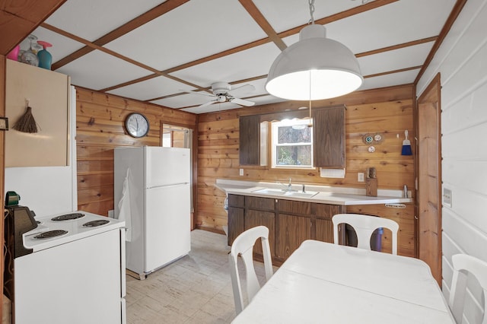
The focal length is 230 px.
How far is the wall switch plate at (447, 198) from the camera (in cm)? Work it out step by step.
Edges: (447, 188), (447, 206)
Physical size ≈ 12.5 cm
Apparent size = 206 - 188 = 18 px
Depth = focal length · physical size / apparent size = 230 · 12.5 / 18 = 159.7 cm
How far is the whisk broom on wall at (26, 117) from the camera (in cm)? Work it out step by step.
Edges: (27, 100), (27, 133)
Physical size ≈ 23.4 cm
Apparent size = 133 - 100 = 33 px
Depth = focal length · physical size / apparent size = 230 · 23.4 / 33 = 163.1 cm
